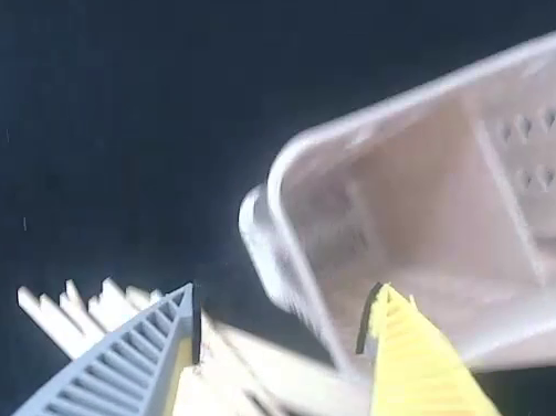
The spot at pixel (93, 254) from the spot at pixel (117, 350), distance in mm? 195mm
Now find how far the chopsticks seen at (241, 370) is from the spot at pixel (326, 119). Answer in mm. 158mm
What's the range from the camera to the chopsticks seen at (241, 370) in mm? 286mm
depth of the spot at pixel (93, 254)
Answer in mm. 282mm
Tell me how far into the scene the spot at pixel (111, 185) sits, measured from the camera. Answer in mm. 288mm
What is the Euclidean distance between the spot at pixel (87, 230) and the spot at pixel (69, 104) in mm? 75mm
